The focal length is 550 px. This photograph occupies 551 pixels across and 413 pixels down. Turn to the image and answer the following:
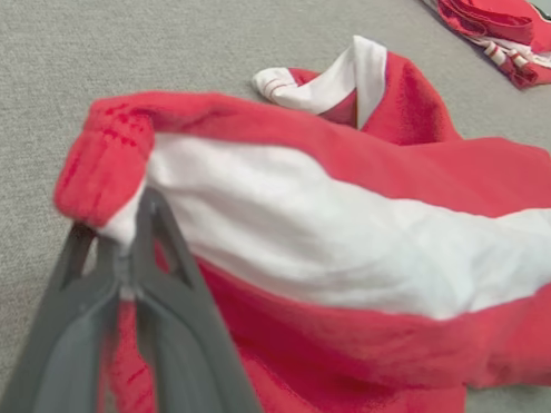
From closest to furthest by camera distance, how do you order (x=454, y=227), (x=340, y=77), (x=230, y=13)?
(x=454, y=227)
(x=340, y=77)
(x=230, y=13)

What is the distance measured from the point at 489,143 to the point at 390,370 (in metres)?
0.173

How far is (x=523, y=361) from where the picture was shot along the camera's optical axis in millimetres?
260

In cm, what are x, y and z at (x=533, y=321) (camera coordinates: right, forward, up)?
(10.9, 27.3, -4.9)

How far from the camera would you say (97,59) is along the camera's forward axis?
9.86 inches

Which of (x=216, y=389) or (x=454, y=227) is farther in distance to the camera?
(x=454, y=227)

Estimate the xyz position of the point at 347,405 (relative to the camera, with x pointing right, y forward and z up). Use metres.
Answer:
(0.019, 0.163, -0.054)

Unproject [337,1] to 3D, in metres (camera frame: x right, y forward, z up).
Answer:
(0.050, 0.455, 0.166)

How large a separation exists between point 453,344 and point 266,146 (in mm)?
84

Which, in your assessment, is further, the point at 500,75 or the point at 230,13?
the point at 500,75

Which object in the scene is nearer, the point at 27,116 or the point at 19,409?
the point at 19,409

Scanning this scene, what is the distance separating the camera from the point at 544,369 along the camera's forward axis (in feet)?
0.887

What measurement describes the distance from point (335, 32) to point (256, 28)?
0.256 feet

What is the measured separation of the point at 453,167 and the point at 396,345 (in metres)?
0.128

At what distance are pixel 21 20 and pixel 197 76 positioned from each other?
94 millimetres

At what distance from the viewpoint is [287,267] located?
0.119m

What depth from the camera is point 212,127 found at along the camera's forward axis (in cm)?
10.4

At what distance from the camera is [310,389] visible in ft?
0.511

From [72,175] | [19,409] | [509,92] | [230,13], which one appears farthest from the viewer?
[509,92]

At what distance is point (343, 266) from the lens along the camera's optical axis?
12.5 cm

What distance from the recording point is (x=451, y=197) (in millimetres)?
230

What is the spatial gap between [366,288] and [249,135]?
1.90 inches

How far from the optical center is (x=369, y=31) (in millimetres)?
438
